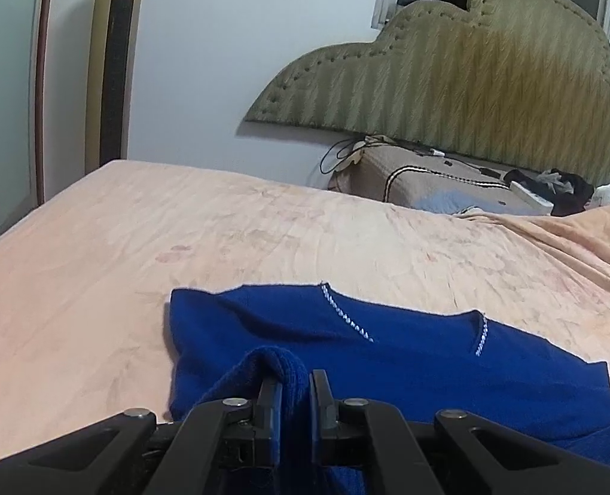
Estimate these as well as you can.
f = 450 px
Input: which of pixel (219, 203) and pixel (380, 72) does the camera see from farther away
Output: pixel (380, 72)
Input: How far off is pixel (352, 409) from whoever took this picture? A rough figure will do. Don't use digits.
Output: ten centimetres
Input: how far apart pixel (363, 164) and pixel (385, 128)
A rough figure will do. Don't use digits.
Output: twenty-three centimetres
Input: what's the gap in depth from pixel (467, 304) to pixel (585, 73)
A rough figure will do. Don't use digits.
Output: one hundred two centimetres
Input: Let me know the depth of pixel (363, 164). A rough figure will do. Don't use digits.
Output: one hundred forty-two centimetres
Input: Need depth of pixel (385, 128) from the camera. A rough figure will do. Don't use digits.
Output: one hundred fifty-four centimetres
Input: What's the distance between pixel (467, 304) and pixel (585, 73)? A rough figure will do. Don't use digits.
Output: one hundred sixty-six centimetres
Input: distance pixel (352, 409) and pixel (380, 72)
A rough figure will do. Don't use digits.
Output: one hundred fifty-two centimetres
